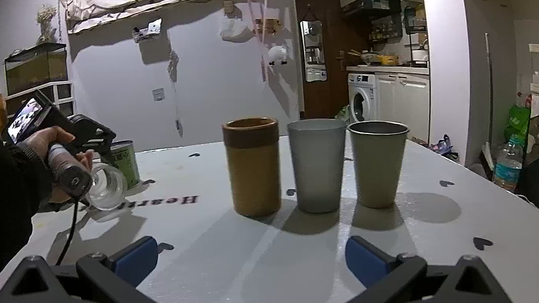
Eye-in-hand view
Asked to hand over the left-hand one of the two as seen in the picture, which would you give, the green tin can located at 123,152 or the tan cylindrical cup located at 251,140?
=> the green tin can
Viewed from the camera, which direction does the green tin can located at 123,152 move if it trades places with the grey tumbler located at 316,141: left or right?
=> right
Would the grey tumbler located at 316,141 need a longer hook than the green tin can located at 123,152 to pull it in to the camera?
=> no
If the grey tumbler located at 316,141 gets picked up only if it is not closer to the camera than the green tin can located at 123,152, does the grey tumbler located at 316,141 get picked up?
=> no
